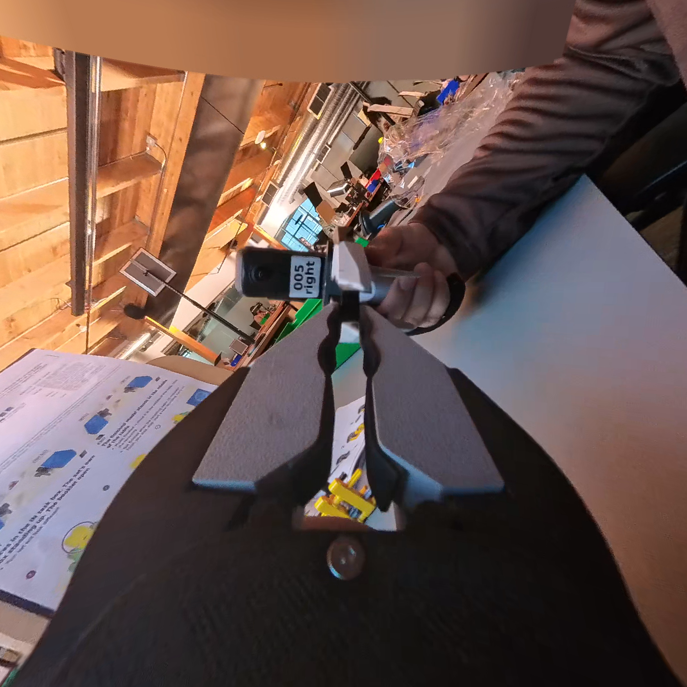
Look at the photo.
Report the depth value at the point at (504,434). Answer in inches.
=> Maybe 2.9 inches.
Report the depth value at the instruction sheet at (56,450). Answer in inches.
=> Maybe 16.1 inches.
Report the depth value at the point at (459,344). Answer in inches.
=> Maybe 10.9 inches.
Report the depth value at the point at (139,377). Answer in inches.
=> Maybe 19.9 inches.
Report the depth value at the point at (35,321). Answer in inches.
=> Maybe 185.5 inches.
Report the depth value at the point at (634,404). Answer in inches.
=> Maybe 5.3 inches.
